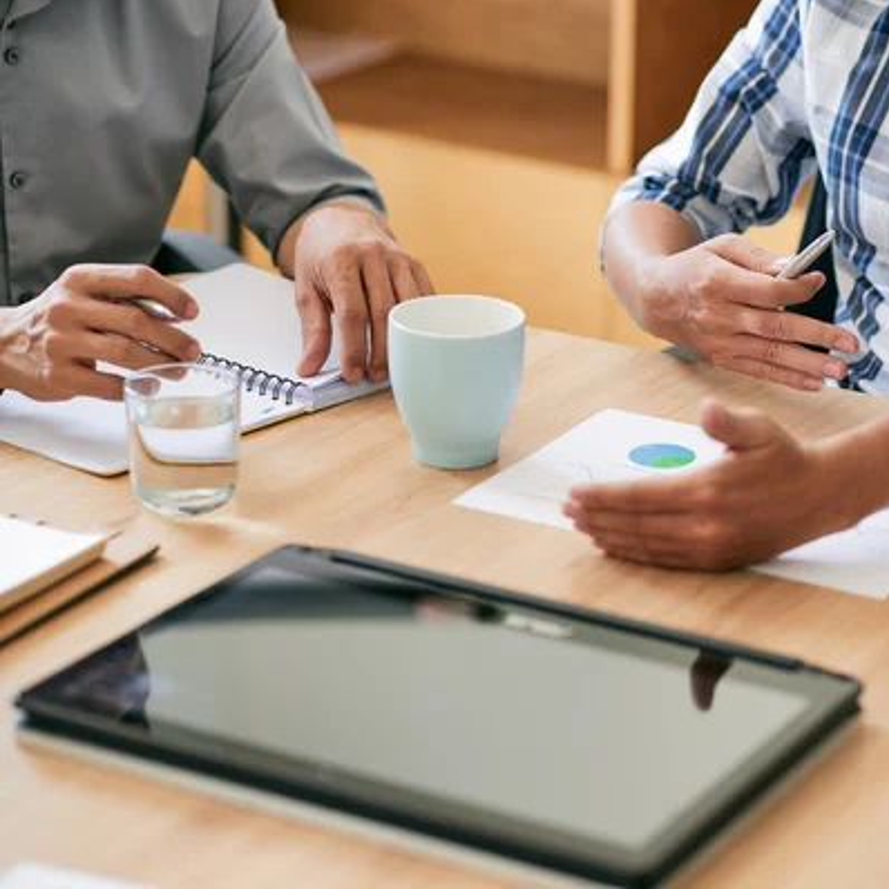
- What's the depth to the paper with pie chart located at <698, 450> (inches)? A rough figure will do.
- It's roughly 66 inches from the lens.
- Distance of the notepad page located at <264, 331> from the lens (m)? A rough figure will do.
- 1.84 meters from the camera.
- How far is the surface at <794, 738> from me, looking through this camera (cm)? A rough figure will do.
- I'd estimate 132 centimeters.
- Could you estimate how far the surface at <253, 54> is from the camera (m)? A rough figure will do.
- I'd estimate 2.18 meters.
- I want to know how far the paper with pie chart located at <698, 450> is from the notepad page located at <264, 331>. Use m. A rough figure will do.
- It's about 0.34 meters.
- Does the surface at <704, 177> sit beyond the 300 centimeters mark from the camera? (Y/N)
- N
